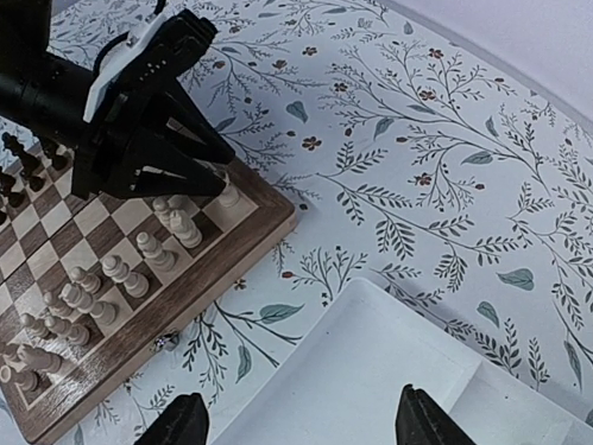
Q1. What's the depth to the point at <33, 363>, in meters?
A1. 0.237 meters.

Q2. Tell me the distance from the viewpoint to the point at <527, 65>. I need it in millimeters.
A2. 399 millimeters.

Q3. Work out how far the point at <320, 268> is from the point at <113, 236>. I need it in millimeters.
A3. 172 millimeters.

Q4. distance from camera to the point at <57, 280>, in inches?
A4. 11.8 inches.

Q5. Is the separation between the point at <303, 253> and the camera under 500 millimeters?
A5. Yes.

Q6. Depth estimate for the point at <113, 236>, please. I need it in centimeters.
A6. 31.4 centimeters.

